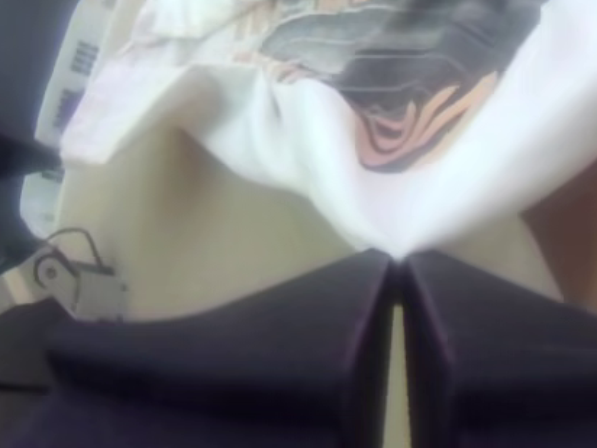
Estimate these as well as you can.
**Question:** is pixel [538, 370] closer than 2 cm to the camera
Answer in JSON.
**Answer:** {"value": false}

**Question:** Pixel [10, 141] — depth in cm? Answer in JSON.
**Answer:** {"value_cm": 43.3}

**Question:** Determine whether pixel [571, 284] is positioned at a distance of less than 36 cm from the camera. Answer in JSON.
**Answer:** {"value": true}

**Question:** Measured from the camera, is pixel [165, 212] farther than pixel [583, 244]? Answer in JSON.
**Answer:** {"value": true}

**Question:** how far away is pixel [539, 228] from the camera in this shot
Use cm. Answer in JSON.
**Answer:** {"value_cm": 25.7}

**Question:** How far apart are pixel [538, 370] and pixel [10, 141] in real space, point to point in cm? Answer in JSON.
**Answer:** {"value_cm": 50.7}

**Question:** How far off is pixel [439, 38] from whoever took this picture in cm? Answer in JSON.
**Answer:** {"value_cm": 27.7}

